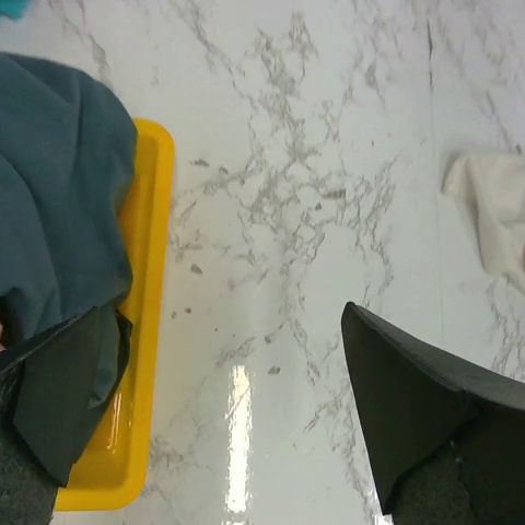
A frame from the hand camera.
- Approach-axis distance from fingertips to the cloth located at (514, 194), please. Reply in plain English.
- Along where the gripper points, the separation between its tips and the cloth located at (514, 194) is 25.4 centimetres.
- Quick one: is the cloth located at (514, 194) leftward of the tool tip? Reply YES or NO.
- NO.
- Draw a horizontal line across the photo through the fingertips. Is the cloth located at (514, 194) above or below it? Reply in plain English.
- In the photo, the cloth located at (514, 194) is above the fingertips.
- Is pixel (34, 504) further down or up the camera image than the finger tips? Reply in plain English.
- In the camera image, pixel (34, 504) appears further down.
